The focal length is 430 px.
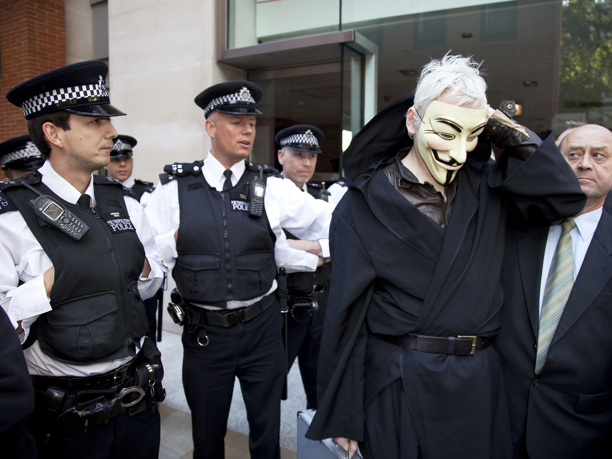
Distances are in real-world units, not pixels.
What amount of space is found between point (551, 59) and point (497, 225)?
5789 millimetres

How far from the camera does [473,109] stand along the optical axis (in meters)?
1.67

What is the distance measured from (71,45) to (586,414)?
9305 mm

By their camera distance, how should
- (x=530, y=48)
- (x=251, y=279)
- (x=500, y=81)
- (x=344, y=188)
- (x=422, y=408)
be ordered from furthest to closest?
(x=500, y=81) > (x=530, y=48) > (x=344, y=188) > (x=251, y=279) > (x=422, y=408)

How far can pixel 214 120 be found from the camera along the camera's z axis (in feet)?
9.56

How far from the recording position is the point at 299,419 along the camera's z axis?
1994 millimetres

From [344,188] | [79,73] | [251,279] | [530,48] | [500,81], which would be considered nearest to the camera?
[79,73]

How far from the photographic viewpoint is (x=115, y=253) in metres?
1.98

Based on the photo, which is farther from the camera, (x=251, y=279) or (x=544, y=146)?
(x=251, y=279)

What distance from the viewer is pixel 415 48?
5.38 metres

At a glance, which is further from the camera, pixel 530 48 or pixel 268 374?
pixel 530 48

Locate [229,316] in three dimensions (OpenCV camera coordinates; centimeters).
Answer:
(-45, 51, 254)

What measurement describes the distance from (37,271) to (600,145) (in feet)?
8.25

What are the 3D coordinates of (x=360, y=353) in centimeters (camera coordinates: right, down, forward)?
(22, 51, 177)

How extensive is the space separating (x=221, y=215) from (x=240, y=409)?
2.06 m

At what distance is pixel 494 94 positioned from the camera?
846 cm

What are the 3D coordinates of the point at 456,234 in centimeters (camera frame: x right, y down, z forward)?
(58, 2, 165)

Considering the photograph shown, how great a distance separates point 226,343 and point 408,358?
1263mm

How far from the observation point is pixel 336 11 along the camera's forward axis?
199 inches

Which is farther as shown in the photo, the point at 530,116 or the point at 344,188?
the point at 530,116

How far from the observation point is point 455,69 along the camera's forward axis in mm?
1685

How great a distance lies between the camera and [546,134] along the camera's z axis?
6.52 ft

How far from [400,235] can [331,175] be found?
417 centimetres
